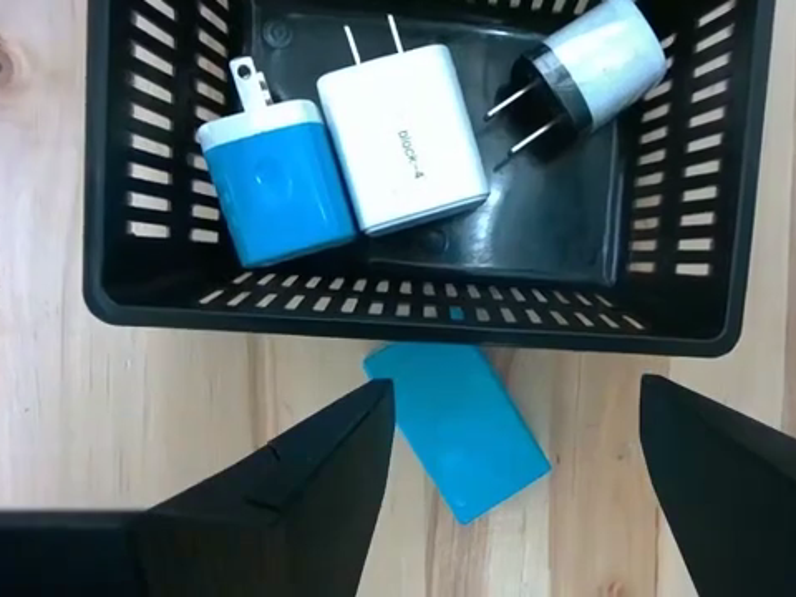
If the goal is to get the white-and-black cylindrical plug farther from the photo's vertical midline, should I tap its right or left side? left
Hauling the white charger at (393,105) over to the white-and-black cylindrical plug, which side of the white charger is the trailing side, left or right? left
